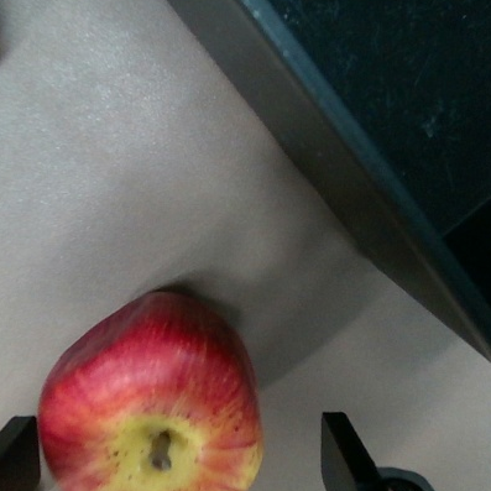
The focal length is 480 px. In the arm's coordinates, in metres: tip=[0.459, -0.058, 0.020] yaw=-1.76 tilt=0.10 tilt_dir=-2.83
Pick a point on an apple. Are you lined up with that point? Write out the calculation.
Apple: at (150, 426)
Spot straight below the gripper: (182, 425)
Error right in the picture: about -0.008 m
Error up in the picture: about 0.019 m
Picture right, in the arm's axes = (cos(yaw), sin(yaw)) = (cos(-1.76), sin(-1.76)) = (-0.188, -0.982)
Picture up, in the arm's axes = (-sin(yaw), cos(yaw)) = (0.982, -0.188)
Move = error right * picture right + error up * picture up = -0.008 * (-0.188, -0.982) + 0.019 * (0.982, -0.188) = (0.020, 0.004) m
Target = tip + move = (0.459, -0.058) + (0.020, 0.004) = (0.479, -0.054) m
Distance to move = sqrt(0.020^2 + 0.004^2) = 0.02040 m
Lined up (within 0.02 m)? 0.02040 >= 0.02, so no
